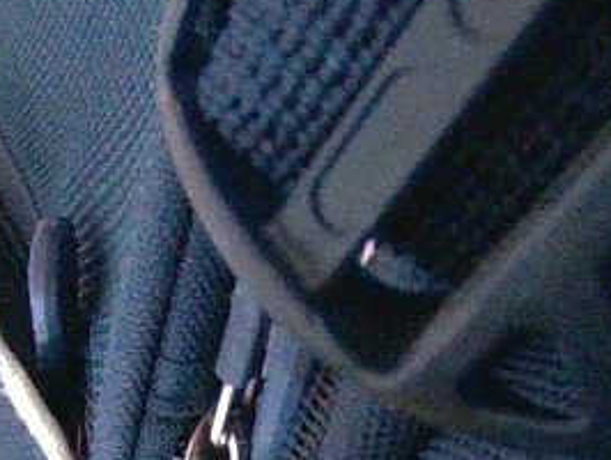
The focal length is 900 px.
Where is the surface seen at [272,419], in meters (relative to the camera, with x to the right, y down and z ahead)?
(-0.003, 0.018, 0.083)

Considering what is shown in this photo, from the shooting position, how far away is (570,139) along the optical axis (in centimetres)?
5.1

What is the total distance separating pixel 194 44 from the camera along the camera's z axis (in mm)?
64

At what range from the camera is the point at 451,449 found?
69 millimetres

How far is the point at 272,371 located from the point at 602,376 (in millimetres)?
37

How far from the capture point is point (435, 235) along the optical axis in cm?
5.6

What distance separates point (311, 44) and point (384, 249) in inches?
0.55

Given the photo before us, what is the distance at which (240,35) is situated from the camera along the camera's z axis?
0.062 meters

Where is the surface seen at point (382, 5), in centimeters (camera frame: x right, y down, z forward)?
(0.5, -1.3, 5.6)

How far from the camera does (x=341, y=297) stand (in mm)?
58

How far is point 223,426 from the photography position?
8.7 cm

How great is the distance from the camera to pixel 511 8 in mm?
51

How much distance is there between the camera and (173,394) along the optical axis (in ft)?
0.293

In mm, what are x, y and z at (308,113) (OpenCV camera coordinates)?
(0, -8, 60)
